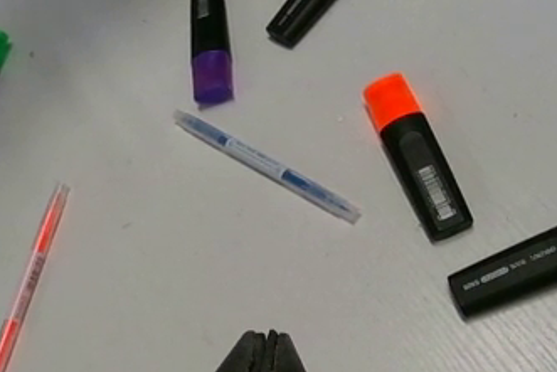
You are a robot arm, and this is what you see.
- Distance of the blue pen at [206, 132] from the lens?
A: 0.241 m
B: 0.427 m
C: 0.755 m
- B: 0.427 m
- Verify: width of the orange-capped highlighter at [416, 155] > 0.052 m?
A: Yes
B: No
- B: No
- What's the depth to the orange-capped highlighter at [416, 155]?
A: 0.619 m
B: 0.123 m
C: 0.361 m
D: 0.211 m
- C: 0.361 m
